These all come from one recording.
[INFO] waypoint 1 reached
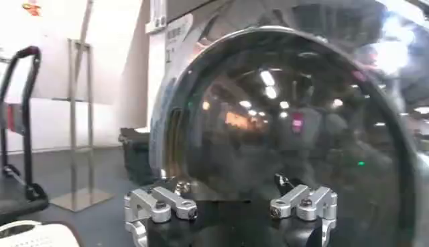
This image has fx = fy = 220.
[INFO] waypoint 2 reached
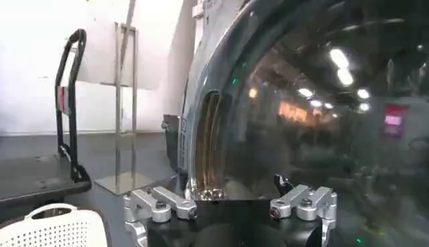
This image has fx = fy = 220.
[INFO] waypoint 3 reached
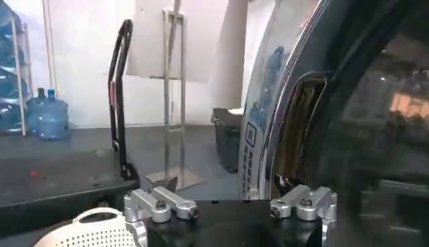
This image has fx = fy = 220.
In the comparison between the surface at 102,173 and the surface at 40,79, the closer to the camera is the surface at 102,173.
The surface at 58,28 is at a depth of two hundred fifty-seven centimetres.
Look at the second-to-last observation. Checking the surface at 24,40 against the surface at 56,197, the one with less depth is the surface at 56,197.
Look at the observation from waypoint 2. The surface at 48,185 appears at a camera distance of ninety-four centimetres.
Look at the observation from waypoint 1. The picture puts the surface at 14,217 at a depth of ninety centimetres.
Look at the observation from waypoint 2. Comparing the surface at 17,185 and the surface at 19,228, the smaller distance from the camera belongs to the surface at 19,228.
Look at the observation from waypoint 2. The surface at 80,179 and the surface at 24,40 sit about two hundred forty-nine centimetres from each other.
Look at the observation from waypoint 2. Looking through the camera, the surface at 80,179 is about one hundred one centimetres away.
